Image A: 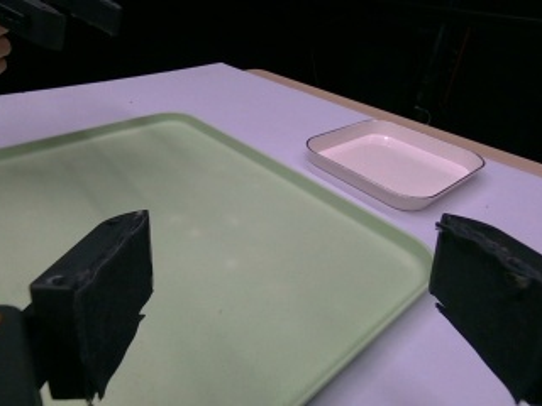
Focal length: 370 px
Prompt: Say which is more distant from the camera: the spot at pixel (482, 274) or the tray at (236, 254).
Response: the tray at (236, 254)

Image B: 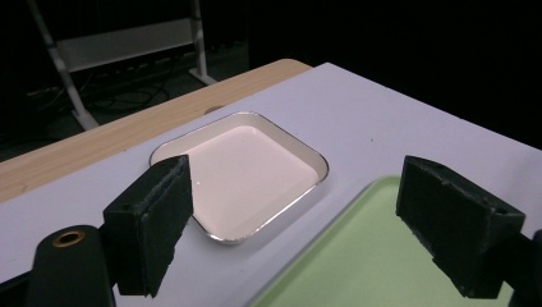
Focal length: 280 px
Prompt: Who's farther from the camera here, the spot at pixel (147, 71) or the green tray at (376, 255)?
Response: the spot at pixel (147, 71)

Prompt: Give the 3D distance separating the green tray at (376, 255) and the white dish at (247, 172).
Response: approximately 15.2 centimeters

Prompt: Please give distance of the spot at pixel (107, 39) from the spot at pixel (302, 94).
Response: approximately 136.0 centimeters

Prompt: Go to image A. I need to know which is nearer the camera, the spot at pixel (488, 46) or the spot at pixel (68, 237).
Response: the spot at pixel (68, 237)

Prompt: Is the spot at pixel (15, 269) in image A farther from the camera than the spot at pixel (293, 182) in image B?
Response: nope

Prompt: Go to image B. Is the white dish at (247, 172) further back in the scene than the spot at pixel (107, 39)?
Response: nope

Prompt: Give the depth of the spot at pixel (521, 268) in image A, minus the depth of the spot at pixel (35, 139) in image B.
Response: -128.2 centimeters

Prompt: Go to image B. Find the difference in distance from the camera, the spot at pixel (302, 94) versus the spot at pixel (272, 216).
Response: approximately 19.9 centimeters

